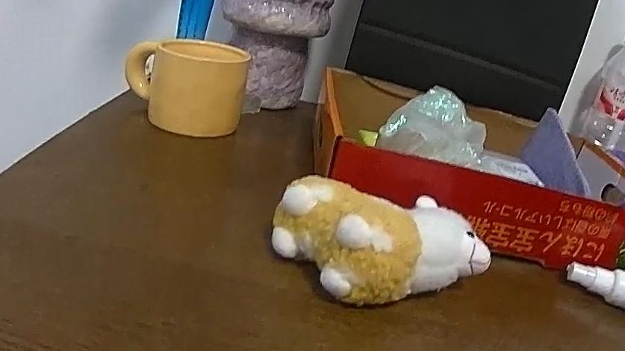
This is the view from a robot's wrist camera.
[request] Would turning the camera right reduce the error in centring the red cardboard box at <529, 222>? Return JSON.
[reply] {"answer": "yes"}
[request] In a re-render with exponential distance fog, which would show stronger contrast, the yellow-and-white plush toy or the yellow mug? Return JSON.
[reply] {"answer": "the yellow-and-white plush toy"}
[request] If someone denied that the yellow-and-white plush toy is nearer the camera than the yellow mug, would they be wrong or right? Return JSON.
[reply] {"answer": "wrong"}
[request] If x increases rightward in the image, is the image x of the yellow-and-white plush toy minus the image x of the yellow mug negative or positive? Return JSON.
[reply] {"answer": "positive"}
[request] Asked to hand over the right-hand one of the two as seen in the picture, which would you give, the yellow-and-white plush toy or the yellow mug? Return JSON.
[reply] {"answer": "the yellow-and-white plush toy"}
